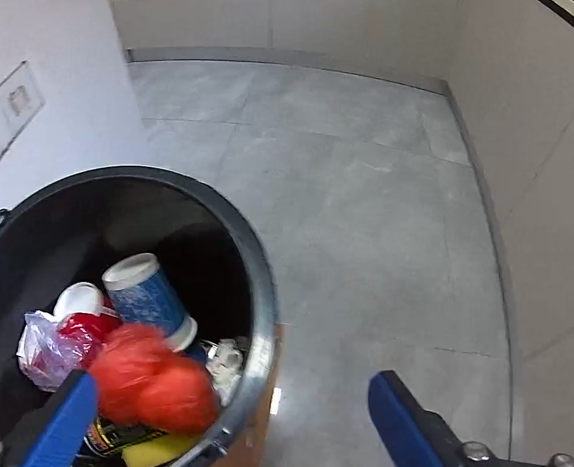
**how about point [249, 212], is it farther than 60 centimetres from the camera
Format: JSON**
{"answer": true}

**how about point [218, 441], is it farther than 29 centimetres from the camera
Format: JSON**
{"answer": false}

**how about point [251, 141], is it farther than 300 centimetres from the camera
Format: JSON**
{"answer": false}

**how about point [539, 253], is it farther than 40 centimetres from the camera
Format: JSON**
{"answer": true}

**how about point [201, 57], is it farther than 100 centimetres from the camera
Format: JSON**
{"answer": true}

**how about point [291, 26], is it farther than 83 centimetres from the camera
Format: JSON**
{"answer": true}

